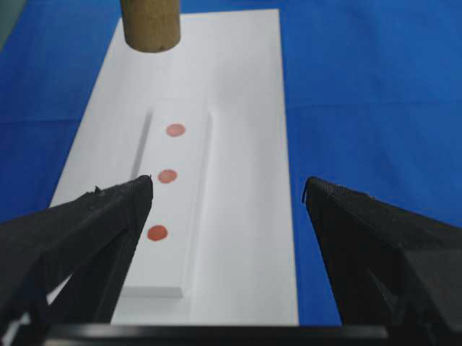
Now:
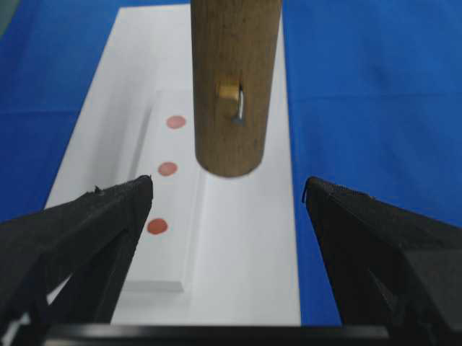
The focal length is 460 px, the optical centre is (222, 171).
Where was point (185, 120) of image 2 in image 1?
[184, 128]
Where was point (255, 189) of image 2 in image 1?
[254, 195]
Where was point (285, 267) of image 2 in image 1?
[284, 272]
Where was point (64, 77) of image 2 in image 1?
[64, 88]
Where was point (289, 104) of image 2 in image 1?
[286, 113]
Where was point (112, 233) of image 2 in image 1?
on the gripper
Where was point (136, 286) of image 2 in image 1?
[136, 292]
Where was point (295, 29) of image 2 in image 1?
[292, 39]
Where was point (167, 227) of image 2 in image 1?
[166, 233]
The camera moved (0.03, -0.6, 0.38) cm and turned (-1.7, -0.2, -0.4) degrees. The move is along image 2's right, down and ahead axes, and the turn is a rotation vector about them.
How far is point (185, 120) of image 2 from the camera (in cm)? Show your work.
Match in image 1: (184, 128)
Lens distortion: small
Without the rotation = (184, 128) rotated by (1.7, 0.2, 0.4) degrees = (186, 114)
Disparity in y = 114 - 120 = -6 px, too small to triangulate
Depth by eye ≈ 44.9 cm
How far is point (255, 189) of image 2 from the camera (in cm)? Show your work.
Match in image 1: (254, 195)
Lens distortion: small
Without the rotation = (254, 195) rotated by (1.7, 0.2, 0.4) degrees = (255, 182)
Disparity in y = 182 - 189 = -7 px, too small to triangulate
Depth by eye ≈ 41.1 cm
